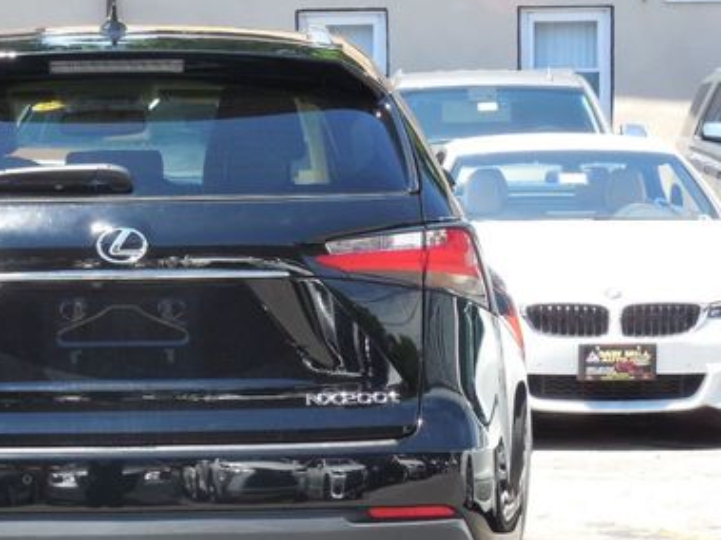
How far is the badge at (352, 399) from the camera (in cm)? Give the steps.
Opposite edges: (305, 399), (400, 398)
True size ≈ 18.2 cm
Apparent size = √((400 - 305)² + (399 - 398)²) = 95 px
Focal length ≈ 2420 px
Depth = focal length × true size / apparent size = 2420 × 18.2 / 95 = 463.6 cm
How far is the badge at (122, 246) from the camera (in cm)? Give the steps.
Opposite edges: (95, 246), (149, 246)
True size ≈ 10.5 cm
Apparent size = 149 - 95 = 54 px
Depth = focal length × true size / apparent size = 2420 × 10.5 / 54 = 470.6 cm
